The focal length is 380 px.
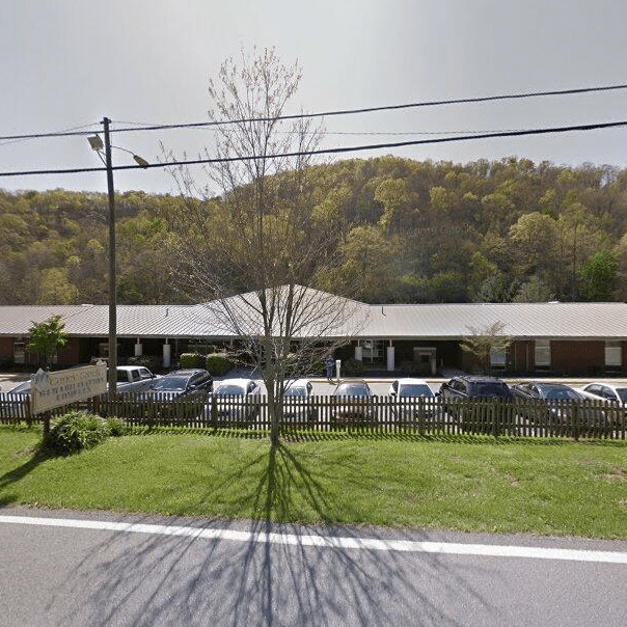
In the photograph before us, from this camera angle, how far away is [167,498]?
626 centimetres

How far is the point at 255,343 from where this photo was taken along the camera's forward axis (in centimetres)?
912

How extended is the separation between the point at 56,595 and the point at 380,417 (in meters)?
8.29

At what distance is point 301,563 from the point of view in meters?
4.59

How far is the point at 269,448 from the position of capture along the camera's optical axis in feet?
28.8

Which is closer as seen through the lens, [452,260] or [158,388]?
[158,388]

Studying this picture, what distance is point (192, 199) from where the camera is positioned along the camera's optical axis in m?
9.04

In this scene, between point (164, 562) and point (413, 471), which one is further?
point (413, 471)

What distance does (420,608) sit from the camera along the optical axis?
3.85 m

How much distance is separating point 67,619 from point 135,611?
2.07ft

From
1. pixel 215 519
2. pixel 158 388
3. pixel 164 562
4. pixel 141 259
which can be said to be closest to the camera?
pixel 164 562

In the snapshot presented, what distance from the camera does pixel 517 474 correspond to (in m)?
7.04

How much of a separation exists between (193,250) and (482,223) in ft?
244

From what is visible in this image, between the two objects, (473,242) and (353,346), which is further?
(473,242)

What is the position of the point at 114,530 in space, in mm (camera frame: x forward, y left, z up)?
(5378, 2858, -3126)

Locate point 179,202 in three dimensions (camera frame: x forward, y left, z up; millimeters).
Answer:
(9350, 3303, 2713)

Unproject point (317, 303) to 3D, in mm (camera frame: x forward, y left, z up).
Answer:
(8866, -84, 229)

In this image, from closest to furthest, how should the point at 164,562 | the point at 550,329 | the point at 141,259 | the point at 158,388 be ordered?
the point at 164,562 → the point at 158,388 → the point at 550,329 → the point at 141,259

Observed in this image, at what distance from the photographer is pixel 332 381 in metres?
19.7

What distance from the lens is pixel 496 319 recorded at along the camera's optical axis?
85.3 ft

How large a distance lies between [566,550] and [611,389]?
1081cm

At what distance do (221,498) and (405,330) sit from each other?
19.8 m

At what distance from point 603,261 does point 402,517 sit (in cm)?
5537
